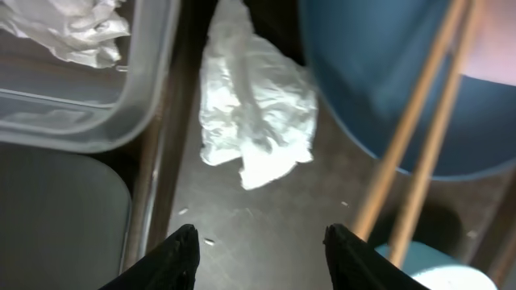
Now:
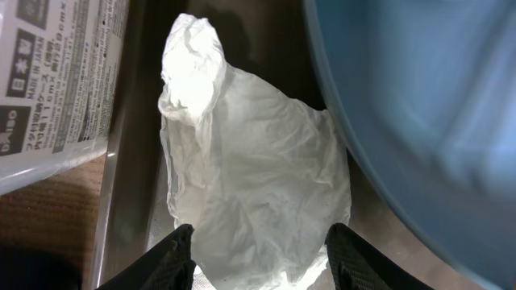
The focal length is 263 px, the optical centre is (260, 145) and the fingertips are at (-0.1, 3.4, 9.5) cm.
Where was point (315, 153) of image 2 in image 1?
[298, 91]
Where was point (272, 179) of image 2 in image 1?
[272, 105]
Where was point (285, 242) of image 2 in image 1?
[279, 141]
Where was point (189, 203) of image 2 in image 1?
[215, 118]
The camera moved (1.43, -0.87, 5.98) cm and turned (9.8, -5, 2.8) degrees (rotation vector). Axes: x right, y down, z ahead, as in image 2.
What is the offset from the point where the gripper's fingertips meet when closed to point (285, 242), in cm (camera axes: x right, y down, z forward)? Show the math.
Match in image 1: (279, 141)
Lens distortion: small
Corrected for the turn = (279, 141) rotated by (-9.8, 5, -2.8) degrees = (304, 185)
Shift in y = 185 - 242 = -57 px
Pixels from centre = 185 - 145 = 40 px
Depth = (focal length × move down - pixels from centre × move ahead) / shift = (263 × (-0.87) - 40 × 5.98) / (-57) = (-228.81 - 239.2) / (-57) = -468.01 / (-57) = 8.2 cm
Right of the camera = (x - centre x) × depth / focal length = (285 - 260) × 8.2 / 263 = 0.8 cm
Down from the camera = (y - centre y) × depth / focal length = (242 - 145) × 8.2 / 263 = 3.0 cm
From the fingertips = (right, down, depth) - fingertips = (0.8, 3.0, 8.2) - (-0.1, 3.4, 9.5) = (0.9, -0.4, -1.3) cm
If I closed now, would that point be between the fingertips? yes
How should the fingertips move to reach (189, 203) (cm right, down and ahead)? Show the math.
Match in image 1: (215, 118)
Lens distortion: small
Corrected for the turn = (215, 118) rotated by (-9.8, 5, -2.8) degrees = (238, 165)
Shift in x = 238 - 189 = 49 px
Pixels from centre = 238 - 260 = -22 px
Depth = (focal length × move right - pixels from centre × move ahead) / shift = (263 × 1.43 - (-22) × 5.98) / 49 = (376.09 - (-131.56)) / 49 = 507.65 / 49 = 10.4 cm
Right of the camera = (x - centre x) × depth / focal length = (189 - 260) × 10.4 / 263 = -2.8 cm
Down from the camera = (y - centre y) × depth / focal length = (203 - 145) × 10.4 / 263 = 2.3 cm
From the fingertips = (right, down, depth) - fingertips = (-2.8, 2.3, 10.4) - (-0.1, 3.4, 9.5) = (-2.7, -1.1, 0.9) cm
If I closed now, would that point be between the fingertips? maybe
